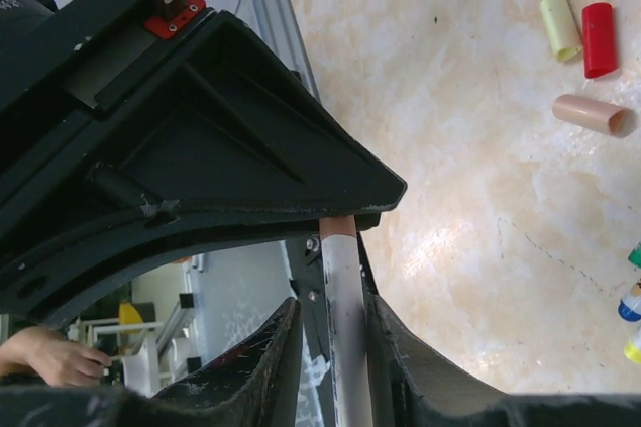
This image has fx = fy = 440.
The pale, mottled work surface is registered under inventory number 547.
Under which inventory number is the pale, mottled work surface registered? Inventory number 547
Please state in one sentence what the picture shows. A dark gripper is holding a white, marker-like cylinder near a pale, mottled surface on which several small coloured caps are scattered, with a person's hand visible in the background.
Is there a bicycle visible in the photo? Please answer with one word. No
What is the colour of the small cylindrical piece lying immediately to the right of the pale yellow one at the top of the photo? Red
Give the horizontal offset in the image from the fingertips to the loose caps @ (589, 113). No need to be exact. 11 cm right
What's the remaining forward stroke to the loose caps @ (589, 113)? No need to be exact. 9 cm
